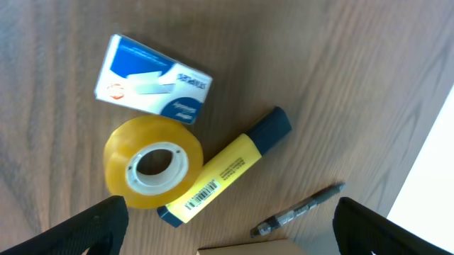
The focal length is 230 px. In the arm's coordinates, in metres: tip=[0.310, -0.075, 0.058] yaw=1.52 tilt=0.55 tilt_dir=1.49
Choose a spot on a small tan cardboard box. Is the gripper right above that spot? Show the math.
Small tan cardboard box: at (274, 245)
Where the gripper would land: (181, 151)
Gap right in the image ≈ 0.097 m
Gap up in the image ≈ -0.162 m
Image right, in the arm's axes = (cos(yaw), sin(yaw)) = (cos(1.52), sin(1.52)) = (0.051, 0.999)
Image up, in the arm's axes = (-sin(yaw), cos(yaw)) = (-0.999, 0.051)
Move = gap right × image right + gap up × image up = 0.097 × (0.051, 0.999) + (-0.162) × (-0.999, 0.051) = (0.167, 0.089) m
New position = tip + move = (0.310, -0.075) + (0.167, 0.089) = (0.477, 0.014) m
Length of the move = √(0.167² + 0.089²) = 0.189 m
Lined up (within 0.02 m)? 0.189 ≥ 0.02, so no
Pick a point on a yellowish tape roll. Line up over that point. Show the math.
Yellowish tape roll: at (152, 133)
Where the gripper would land: (181, 151)
Gap right in the image ≈ -0.015 m
Gap up in the image ≈ 0.014 m
Image right, in the arm's axes = (cos(yaw), sin(yaw)) = (cos(1.52), sin(1.52)) = (0.051, 0.999)
Image up, in the arm's axes = (-sin(yaw), cos(yaw)) = (-0.999, 0.051)
Move = gap right × image right + gap up × image up = -0.015 × (0.051, 0.999) + 0.014 × (-0.999, 0.051) = (-0.015, -0.014) m
New position = tip + move = (0.310, -0.075) + (-0.015, -0.014) = (0.295, -0.089) m
Length of the move = √((-0.015)² + (-0.014)²) = 0.021 m
Already lined up (within 0.02 m)? 0.021 ≥ 0.02, so no
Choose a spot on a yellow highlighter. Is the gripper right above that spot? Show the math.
Yellow highlighter: at (224, 168)
Where the gripper would land: (181, 151)
Gap right in the image ≈ 0.030 m
Gap up in the image ≈ -0.026 m
Image right, in the arm's axes = (cos(yaw), sin(yaw)) = (cos(1.52), sin(1.52)) = (0.051, 0.999)
Image up, in the arm's axes = (-sin(yaw), cos(yaw)) = (-0.999, 0.051)
Move = gap right × image right + gap up × image up = 0.030 × (0.051, 0.999) + (-0.026) × (-0.999, 0.051) = (0.028, 0.029) m
New position = tip + move = (0.310, -0.075) + (0.028, 0.029) = (0.338, -0.046) m
Length of the move = √(0.028² + 0.029²) = 0.040 m
Lined up (within 0.02 m)? 0.040 ≥ 0.02, so no
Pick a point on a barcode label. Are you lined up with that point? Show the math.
Barcode label: at (211, 187)
Where the gripper would land: (181, 151)
Gap right in the image ≈ 0.020 m
Gap up in the image ≈ -0.038 m
Image right, in the arm's axes = (cos(yaw), sin(yaw)) = (cos(1.52), sin(1.52)) = (0.051, 0.999)
Image up, in the arm's axes = (-sin(yaw), cos(yaw)) = (-0.999, 0.051)
Move = gap right × image right + gap up × image up = 0.020 × (0.051, 0.999) + (-0.038) × (-0.999, 0.051) = (0.039, 0.018) m
New position = tip + move = (0.310, -0.075) + (0.039, 0.018) = (0.349, -0.057) m
Length of the move = √(0.039² + 0.018²) = 0.043 m
Lined up (within 0.02 m)? 0.043 ≥ 0.02, so no
